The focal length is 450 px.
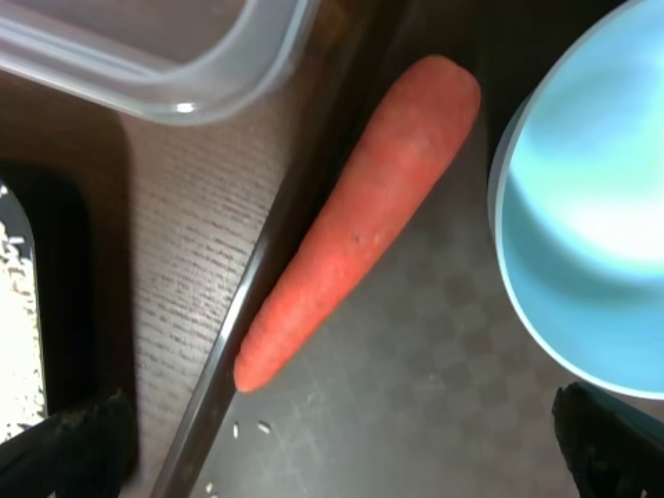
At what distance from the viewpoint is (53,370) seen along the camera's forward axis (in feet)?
0.49

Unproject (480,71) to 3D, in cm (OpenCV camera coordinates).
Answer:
(5.3, -6.3, 15.8)

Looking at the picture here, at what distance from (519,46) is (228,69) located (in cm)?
10.3

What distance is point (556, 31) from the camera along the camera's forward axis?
0.15m

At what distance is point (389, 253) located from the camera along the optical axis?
0.576 feet

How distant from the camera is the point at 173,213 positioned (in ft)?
0.58

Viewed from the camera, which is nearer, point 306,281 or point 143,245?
point 306,281

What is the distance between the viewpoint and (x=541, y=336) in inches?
5.47

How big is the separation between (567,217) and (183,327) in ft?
0.52

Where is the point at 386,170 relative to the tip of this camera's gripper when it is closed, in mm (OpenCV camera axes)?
(15, -58, 44)

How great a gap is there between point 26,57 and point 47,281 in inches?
3.33

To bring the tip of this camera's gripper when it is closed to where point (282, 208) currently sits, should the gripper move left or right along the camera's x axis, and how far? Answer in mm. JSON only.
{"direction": "left", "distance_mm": 20}

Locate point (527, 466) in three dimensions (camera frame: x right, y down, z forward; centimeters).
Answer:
(8.8, 9.8, 19.7)

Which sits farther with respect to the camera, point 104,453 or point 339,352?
point 339,352

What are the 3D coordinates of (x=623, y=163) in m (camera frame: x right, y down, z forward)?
(0.108, -0.031, 0.162)

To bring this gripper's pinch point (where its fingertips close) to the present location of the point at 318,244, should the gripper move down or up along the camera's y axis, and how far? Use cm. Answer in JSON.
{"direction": "up", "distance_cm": 3.6}

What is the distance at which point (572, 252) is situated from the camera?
0.17 meters

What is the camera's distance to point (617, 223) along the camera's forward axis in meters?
0.17

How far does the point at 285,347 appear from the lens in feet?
0.54

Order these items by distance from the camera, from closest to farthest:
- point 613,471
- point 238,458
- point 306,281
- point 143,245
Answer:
point 613,471 < point 306,281 < point 143,245 < point 238,458

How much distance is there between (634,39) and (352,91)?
0.10m

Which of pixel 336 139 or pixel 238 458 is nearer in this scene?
pixel 336 139

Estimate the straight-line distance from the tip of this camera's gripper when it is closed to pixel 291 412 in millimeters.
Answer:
107

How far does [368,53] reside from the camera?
155 millimetres

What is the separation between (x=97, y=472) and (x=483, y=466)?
169mm

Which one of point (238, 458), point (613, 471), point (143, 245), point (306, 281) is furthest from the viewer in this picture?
point (238, 458)

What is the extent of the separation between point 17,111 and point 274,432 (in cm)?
16.2
